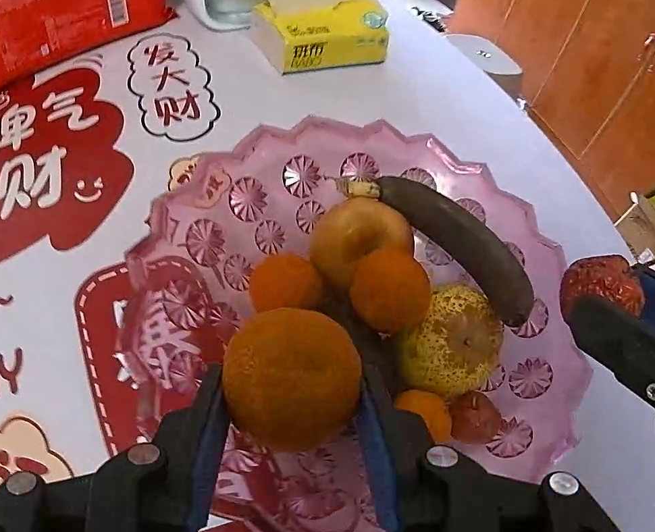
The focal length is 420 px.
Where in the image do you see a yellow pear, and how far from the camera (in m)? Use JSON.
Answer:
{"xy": [451, 339], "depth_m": 0.213}

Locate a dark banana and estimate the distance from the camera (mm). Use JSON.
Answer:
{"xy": [464, 241], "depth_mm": 252}

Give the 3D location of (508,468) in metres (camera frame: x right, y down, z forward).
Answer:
(0.100, 0.107, 0.189)

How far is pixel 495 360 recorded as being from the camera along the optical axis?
219 mm

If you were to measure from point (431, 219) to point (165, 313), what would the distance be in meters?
0.17

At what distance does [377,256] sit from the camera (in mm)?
214

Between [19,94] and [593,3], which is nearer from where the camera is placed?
[19,94]

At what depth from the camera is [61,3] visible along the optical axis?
321 mm

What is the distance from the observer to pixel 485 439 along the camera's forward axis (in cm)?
20.5

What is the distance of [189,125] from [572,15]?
1.75m

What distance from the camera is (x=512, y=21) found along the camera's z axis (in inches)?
61.86

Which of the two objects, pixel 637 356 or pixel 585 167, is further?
pixel 585 167

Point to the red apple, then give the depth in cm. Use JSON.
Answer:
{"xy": [601, 281], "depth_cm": 10.9}

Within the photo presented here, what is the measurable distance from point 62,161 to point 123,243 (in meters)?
0.12

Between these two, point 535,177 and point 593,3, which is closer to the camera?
point 535,177

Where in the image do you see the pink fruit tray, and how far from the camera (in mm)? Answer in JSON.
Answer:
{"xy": [248, 194], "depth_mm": 259}

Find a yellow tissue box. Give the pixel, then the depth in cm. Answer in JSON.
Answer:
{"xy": [323, 32], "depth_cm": 38.6}

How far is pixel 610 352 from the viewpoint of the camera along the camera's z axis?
95mm

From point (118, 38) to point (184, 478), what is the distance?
1.745ft

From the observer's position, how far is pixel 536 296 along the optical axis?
0.833 ft

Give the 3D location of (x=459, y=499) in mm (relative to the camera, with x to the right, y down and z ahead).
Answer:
(25, 41, 63)

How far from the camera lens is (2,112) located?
32.7cm
